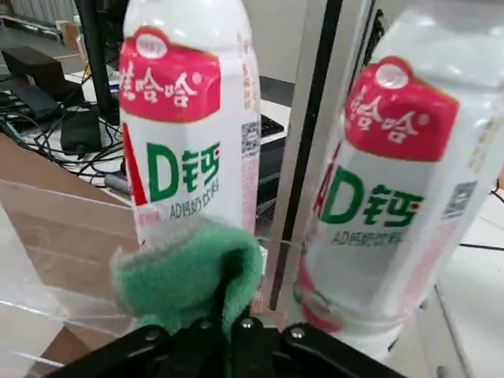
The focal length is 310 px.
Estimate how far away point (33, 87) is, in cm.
82.4
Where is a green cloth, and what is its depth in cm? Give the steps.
Location: (167, 287)
Edges: (112, 272), (258, 282)
Apparent size = √((258 - 112)² + (282 - 272)²) = 146 px
Physical size ≈ 6.4 cm
Depth = focal length × physical size / apparent size = 310 × 6.4 / 146 = 13.6 cm
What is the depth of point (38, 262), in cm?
27.1
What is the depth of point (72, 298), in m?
0.181
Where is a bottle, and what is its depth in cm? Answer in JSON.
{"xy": [190, 101], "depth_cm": 10.6}
